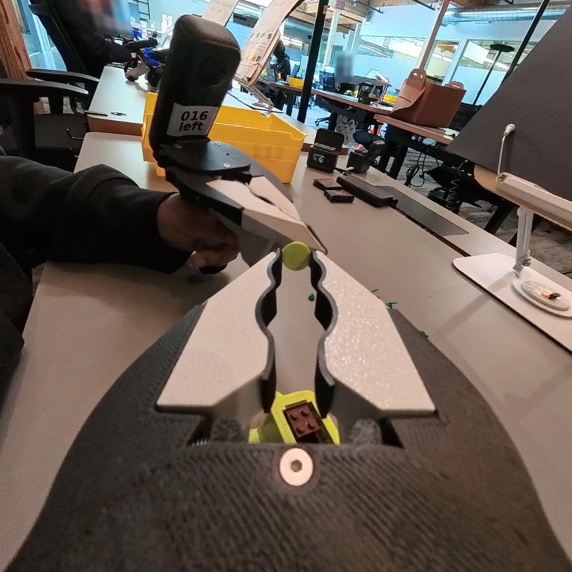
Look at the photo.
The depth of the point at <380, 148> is twenty-nine inches.
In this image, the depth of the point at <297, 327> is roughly eleven inches.
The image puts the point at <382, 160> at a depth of one hundred inches.
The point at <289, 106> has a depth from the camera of one hundred sixty-four inches.
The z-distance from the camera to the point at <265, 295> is four inches.
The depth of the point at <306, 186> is twenty-four inches.
